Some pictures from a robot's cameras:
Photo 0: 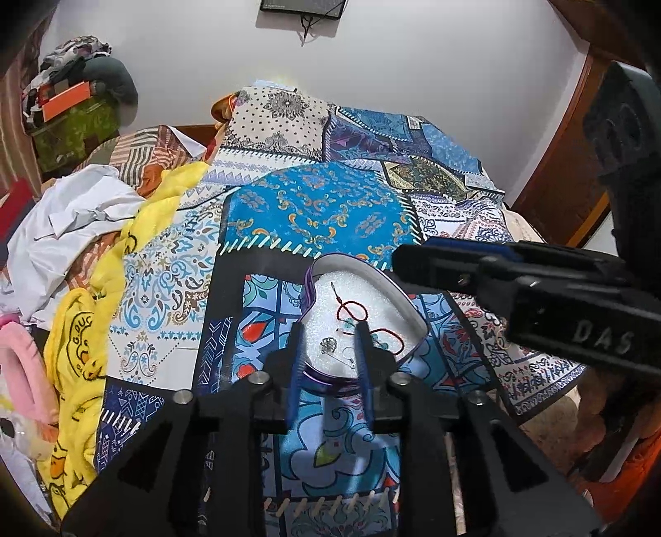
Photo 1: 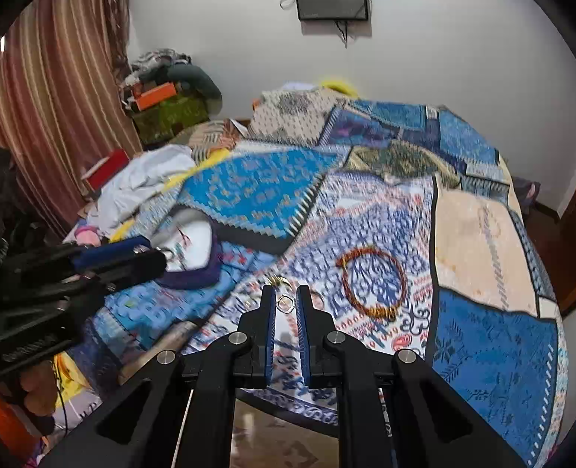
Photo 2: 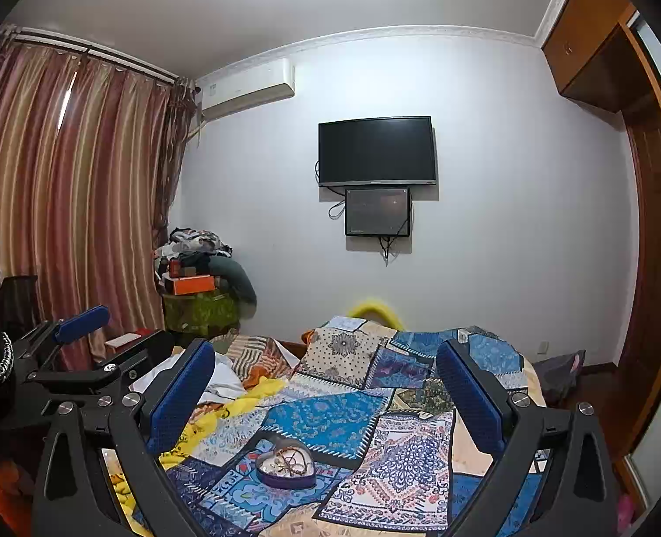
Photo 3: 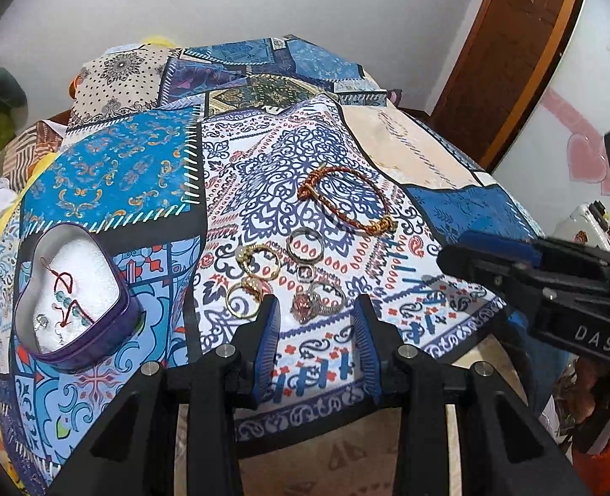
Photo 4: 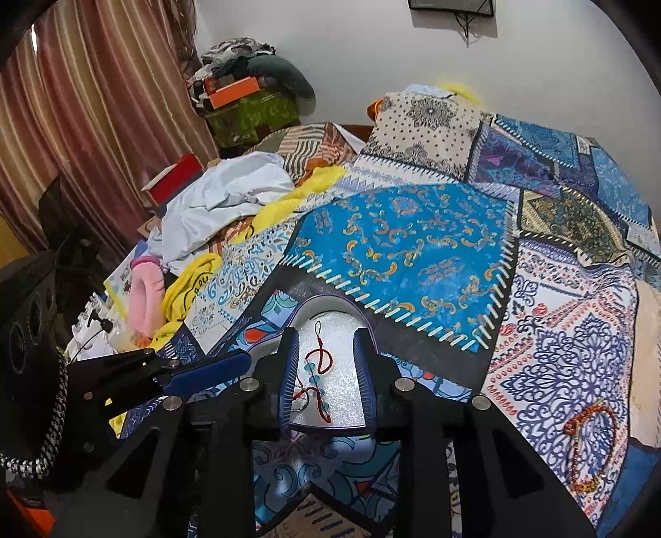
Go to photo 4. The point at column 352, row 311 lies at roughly 7.2 in from the camera.
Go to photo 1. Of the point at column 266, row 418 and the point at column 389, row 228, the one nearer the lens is the point at column 266, row 418.
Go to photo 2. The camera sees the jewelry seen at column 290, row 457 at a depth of 15.0 in.
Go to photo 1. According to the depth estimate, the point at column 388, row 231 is 8.1 in from the camera.
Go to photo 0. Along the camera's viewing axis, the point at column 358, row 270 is 8.0 in out.
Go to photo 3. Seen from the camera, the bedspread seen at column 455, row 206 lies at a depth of 8.5 in.
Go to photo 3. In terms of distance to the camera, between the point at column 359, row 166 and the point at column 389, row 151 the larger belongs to the point at column 389, row 151.
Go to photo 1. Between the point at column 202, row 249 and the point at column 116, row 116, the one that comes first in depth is the point at column 202, row 249.
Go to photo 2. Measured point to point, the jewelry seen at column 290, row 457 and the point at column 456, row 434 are 12.1 in apart.
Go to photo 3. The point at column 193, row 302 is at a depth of 4.9 in.
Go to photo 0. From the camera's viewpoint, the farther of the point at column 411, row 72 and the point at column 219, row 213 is the point at column 411, row 72.
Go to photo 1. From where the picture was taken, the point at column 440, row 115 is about 22.1 in away.
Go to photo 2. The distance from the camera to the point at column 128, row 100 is 54.8 in.
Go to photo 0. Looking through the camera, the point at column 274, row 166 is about 18.5 in away.
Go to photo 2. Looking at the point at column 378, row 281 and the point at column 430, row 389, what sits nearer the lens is the point at column 430, row 389.
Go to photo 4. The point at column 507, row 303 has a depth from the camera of 7.1 in.
